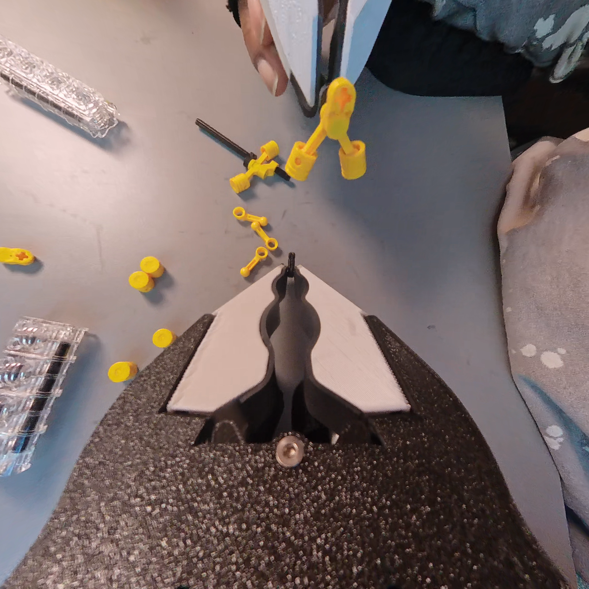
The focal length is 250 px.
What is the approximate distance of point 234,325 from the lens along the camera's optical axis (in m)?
0.092

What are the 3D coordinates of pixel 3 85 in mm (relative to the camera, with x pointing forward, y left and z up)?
(154, 181, 130)

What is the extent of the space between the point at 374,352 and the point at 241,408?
0.045 metres

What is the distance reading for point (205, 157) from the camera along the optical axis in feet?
0.557

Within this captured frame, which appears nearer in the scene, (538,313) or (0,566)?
(0,566)

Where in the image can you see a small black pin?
[290,261]

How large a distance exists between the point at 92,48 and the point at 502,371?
14.33 inches

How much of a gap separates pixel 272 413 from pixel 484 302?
0.564 ft

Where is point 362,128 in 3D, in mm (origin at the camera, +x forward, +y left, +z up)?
(202, -55, 135)

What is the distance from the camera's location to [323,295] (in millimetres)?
109

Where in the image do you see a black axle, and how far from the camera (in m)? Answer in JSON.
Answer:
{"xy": [226, 142], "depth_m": 0.171}

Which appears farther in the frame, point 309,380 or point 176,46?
point 176,46

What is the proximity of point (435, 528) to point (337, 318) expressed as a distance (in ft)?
0.204

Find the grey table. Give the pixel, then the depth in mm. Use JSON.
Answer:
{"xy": [398, 254], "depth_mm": 181}

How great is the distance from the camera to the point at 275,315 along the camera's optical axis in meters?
0.106

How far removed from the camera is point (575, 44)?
224mm

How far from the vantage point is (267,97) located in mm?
191

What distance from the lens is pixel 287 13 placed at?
0.275ft

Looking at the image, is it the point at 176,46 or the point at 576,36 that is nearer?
the point at 176,46

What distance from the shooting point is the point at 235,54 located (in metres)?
0.194
